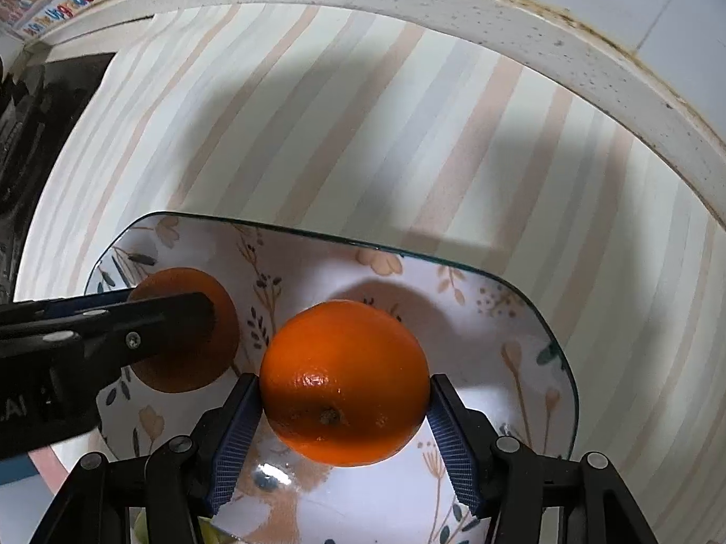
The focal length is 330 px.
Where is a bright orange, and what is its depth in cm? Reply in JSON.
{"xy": [344, 382], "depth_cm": 9.3}
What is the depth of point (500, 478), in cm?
6.3
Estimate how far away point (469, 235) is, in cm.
14.3
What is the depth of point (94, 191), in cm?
20.2
